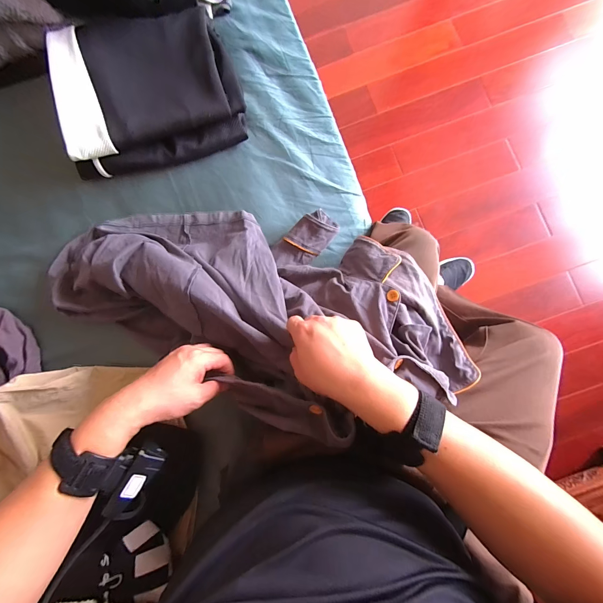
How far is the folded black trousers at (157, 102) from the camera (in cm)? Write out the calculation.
Edges: (55, 108), (236, 76)
Real size ~ 30.0 cm
Size in pixels = sqrt((236 - 55)**2 + (108 - 76)**2) = 184 px
Focal length ~ 290 px
Distance from the camera = focal length * real size / size in pixels = 290 * 30.0 / 184 = 47.3 cm
